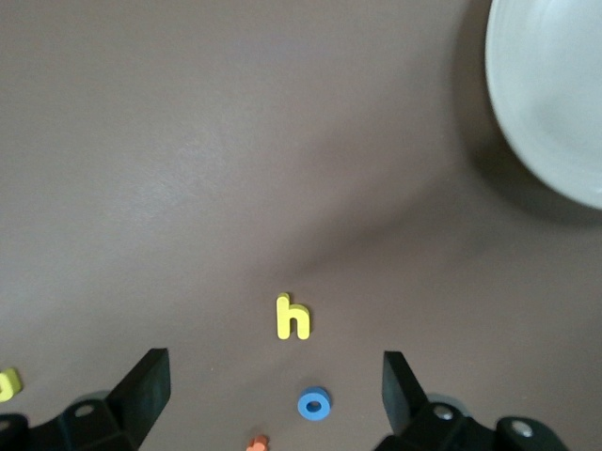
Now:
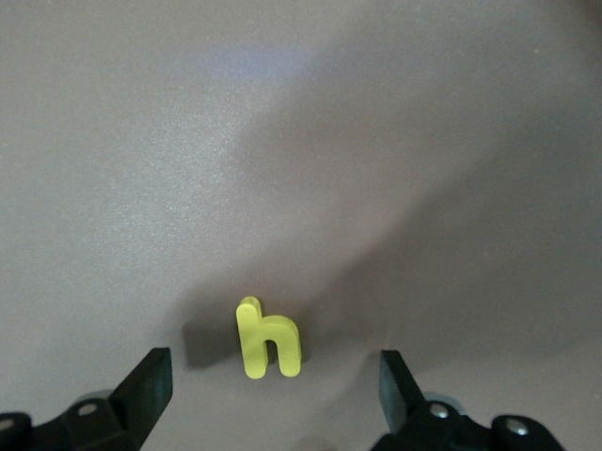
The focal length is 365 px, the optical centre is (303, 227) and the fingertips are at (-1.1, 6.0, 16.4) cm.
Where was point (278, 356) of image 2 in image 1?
[297, 327]
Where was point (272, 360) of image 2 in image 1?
[292, 330]
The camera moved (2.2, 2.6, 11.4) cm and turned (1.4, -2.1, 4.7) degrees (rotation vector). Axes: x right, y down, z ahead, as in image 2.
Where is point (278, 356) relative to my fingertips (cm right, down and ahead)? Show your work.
Same point in image 1: (297, 327)
Lens distortion: small
With the camera's turn undone = (297, 327) rotated by (-1.4, 2.1, -4.7) degrees = (319, 336)
Shift in x = 319 - 278 = 41 px
Pixels from centre = 319 - 303 = 16 px
Depth = (focal length × move right - pixels from centre × move ahead) / shift = (365 × 2.2 - 16 × 11.4) / 41 = (803 - 182.4) / 41 = 620.6 / 41 = 15.1 cm
Right of the camera = (x - centre x) × depth / focal length = (278 - 303) × 15.1 / 365 = -1.0 cm
Down from the camera = (y - centre y) × depth / focal length = (356 - 227) × 15.1 / 365 = 5.3 cm
Offset = (right, down, depth) - fingertips = (-1.0, 5.3, 15.1) - (-1.1, 6.0, 16.4) = (0.1, -0.7, -1.3) cm
Between the fingers? yes
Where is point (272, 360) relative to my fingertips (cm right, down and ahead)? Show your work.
Same point in image 1: (292, 330)
Lens distortion: small
With the camera's turn undone = (292, 330) rotated by (-1.4, 2.1, -4.7) degrees = (314, 340)
Shift in x = 314 - 272 = 42 px
Pixels from centre = 314 - 303 = 11 px
Depth = (focal length × move right - pixels from centre × move ahead) / shift = (365 × 2.2 - 11 × 11.4) / 42 = (803 - 125.4) / 42 = 677.6 / 42 = 16.1 cm
Right of the camera = (x - centre x) × depth / focal length = (272 - 303) × 16.1 / 365 = -1.4 cm
Down from the camera = (y - centre y) × depth / focal length = (360 - 227) × 16.1 / 365 = 5.9 cm
Offset = (right, down, depth) - fingertips = (-1.4, 5.9, 16.1) - (-1.1, 6.0, 16.4) = (-0.3, -0.1, -0.3) cm
Between the fingers? yes
